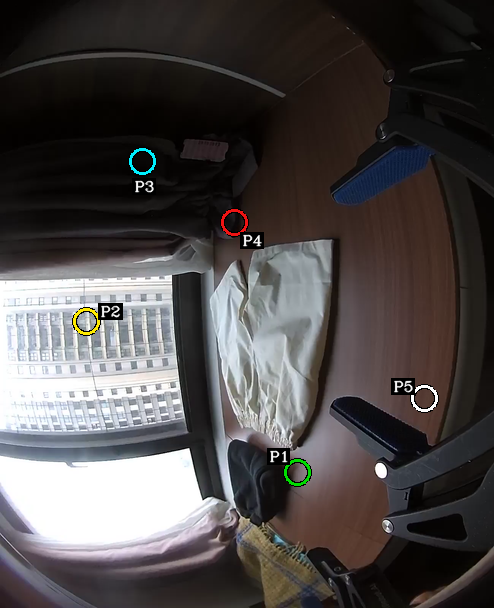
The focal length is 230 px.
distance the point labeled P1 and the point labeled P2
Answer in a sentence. The distance from the point labeled P1 to the point labeled P2 is 75.5 cm.
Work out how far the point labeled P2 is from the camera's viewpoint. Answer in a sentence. The distance between the lens and the point labeled P2 is 62.5 cm.
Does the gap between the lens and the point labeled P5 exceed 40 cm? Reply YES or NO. NO.
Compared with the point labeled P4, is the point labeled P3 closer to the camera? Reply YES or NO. YES.
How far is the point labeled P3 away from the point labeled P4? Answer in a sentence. In the real scene, the point labeled P3 and the point labeled P4 are separated by 27.9 cm, point to point.
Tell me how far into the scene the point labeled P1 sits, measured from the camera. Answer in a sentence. From where the picture was taken, the point labeled P1 is about 39.9 cm away.
